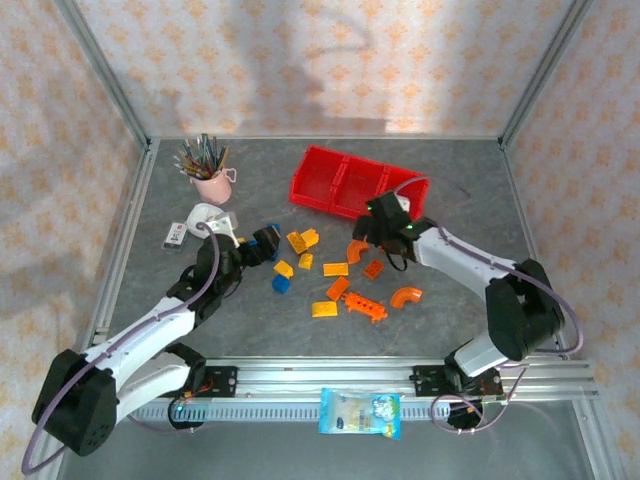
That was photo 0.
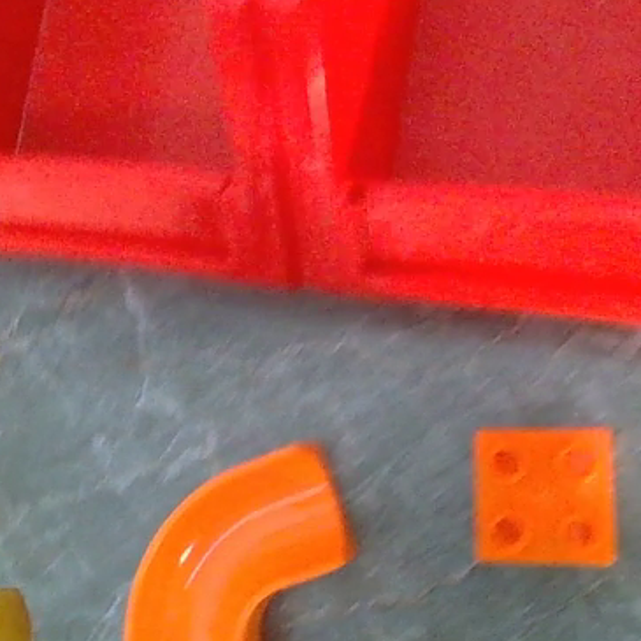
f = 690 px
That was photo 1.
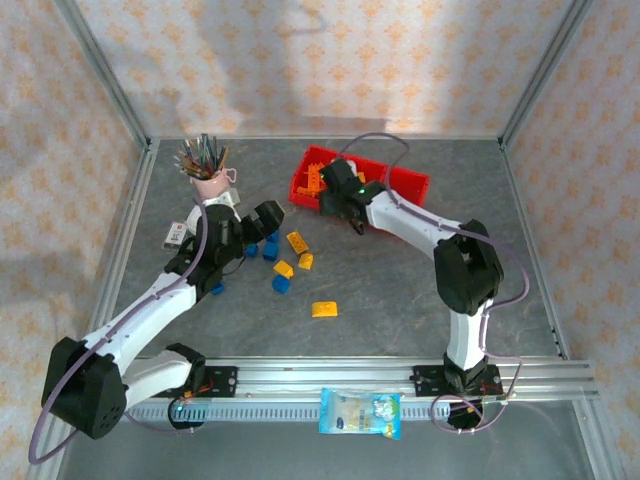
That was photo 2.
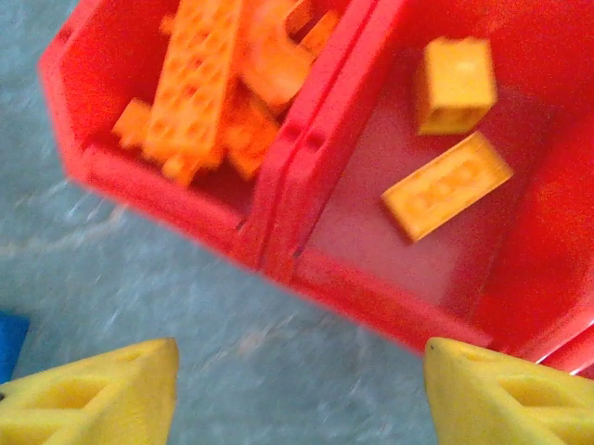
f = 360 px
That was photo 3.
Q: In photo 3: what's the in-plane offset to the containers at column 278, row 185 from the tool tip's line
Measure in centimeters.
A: 0.9 to the left; 2.2 up
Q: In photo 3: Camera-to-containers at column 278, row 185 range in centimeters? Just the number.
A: 14.2
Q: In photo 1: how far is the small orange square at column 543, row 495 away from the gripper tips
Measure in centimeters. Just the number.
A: 8.1
